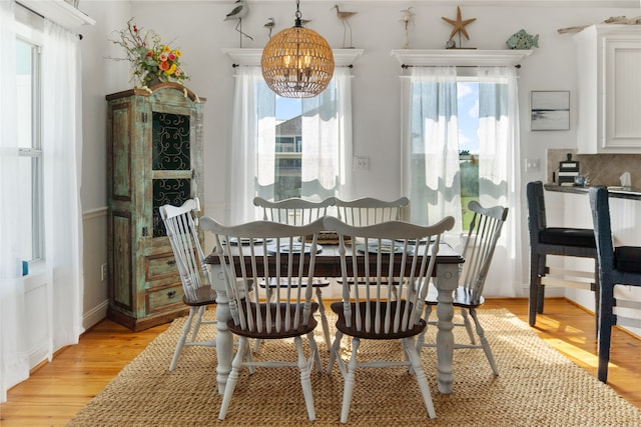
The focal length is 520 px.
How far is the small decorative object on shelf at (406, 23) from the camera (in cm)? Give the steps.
Endpoints: (408, 7), (406, 48)
Actual span ≈ 37.4 cm
Span in pixels = √((408 - 406)² + (48 - 7)²) = 41 px
Distance from the camera = focal length × actual span / span in pixels = 520 × 37.4 / 41 = 474.3 cm
